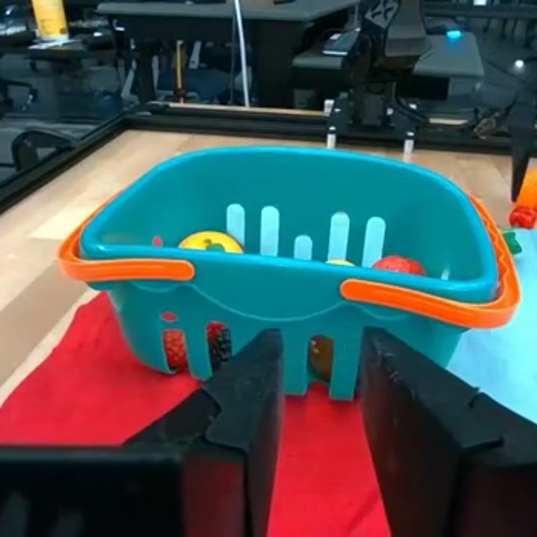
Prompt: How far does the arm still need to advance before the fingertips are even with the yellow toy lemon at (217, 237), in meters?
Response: 0.245

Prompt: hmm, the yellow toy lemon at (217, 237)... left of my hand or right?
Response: left

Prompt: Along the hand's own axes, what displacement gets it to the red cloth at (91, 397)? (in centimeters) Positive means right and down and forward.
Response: -11.8, 11.4, 14.6

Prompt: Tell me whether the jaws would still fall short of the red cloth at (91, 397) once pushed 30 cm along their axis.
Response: no

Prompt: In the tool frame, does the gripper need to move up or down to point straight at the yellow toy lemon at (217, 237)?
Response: down

